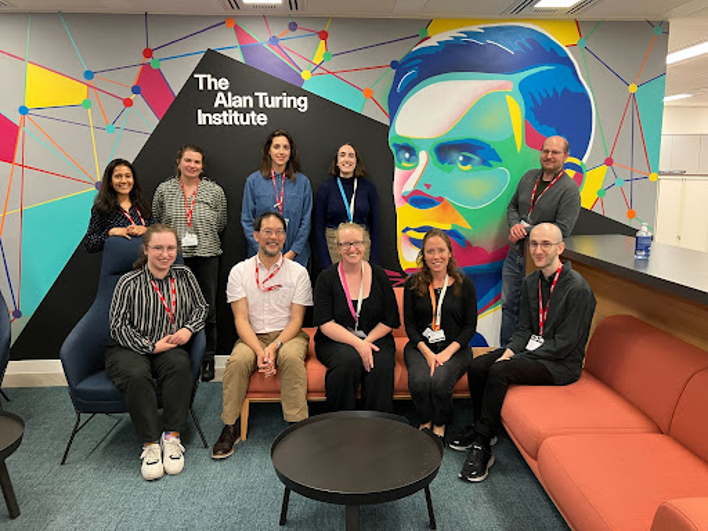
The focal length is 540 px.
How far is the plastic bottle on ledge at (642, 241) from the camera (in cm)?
305.4
